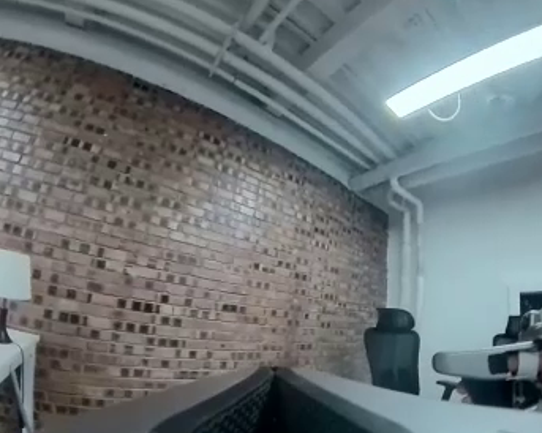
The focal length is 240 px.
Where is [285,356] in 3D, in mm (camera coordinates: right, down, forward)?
(106, 1018, 1556)

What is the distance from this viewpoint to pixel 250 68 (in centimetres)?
148.8

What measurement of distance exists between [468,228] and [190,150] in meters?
2.556

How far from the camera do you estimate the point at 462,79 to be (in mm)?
1116

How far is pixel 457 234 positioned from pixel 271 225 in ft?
6.206

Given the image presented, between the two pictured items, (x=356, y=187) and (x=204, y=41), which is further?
(x=356, y=187)

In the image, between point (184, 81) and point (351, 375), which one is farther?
point (351, 375)

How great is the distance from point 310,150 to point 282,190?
0.596 m

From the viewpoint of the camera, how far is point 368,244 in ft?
8.114

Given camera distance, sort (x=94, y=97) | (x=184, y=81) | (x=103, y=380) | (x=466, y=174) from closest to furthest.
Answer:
(x=103, y=380) < (x=94, y=97) < (x=184, y=81) < (x=466, y=174)

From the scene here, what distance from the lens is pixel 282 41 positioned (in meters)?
1.687

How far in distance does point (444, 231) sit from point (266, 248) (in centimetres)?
189.5

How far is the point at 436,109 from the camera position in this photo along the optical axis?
1960 mm

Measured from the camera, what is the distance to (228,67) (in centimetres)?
161.0

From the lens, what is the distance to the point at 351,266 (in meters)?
2.214

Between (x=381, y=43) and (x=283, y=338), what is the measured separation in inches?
92.01

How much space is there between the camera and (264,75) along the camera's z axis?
1.533 meters

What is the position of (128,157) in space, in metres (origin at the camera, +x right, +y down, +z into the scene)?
(-0.821, -0.363, 1.273)

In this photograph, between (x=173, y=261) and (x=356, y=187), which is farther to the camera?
(x=356, y=187)

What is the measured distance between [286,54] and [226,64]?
1.740 feet

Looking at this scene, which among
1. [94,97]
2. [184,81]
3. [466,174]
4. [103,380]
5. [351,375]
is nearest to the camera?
[103,380]

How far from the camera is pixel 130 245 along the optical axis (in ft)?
3.845

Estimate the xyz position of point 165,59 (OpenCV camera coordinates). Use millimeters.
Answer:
(-759, -1171, 1541)
